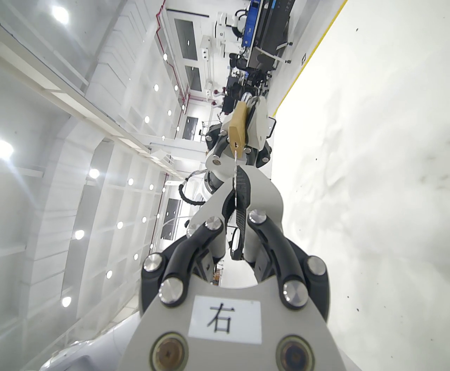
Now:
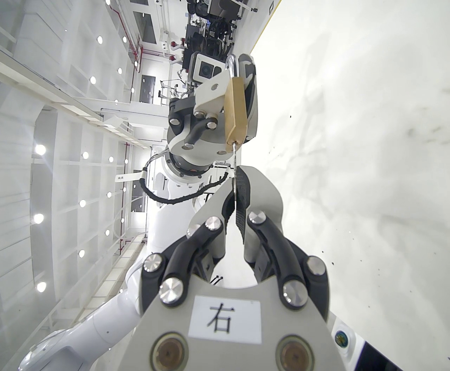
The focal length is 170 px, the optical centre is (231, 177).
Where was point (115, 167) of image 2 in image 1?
[154, 194]
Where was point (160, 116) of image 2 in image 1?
[198, 151]
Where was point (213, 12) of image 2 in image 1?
[252, 65]
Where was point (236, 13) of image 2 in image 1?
[272, 65]
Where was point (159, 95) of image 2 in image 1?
[200, 133]
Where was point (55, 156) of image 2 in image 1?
[105, 180]
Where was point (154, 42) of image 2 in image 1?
[199, 90]
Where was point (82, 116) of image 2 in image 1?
[133, 148]
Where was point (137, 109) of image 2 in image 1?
[180, 145]
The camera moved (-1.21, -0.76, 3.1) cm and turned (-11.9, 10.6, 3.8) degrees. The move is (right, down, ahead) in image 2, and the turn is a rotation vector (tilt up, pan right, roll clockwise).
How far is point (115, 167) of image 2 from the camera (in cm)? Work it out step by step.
In image 1: (154, 194)
Lens distortion: too large to triangulate
Estimated depth ≈ 576.2 cm
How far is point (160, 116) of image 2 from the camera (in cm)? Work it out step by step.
In image 1: (198, 151)
Lens distortion: small
Corrected for the turn = (198, 151) rotated by (11.9, -10.6, -3.8) degrees = (158, 114)
Disparity in x = 158 - 160 = -2 px, too small to triangulate
Estimated depth ≈ 483.6 cm
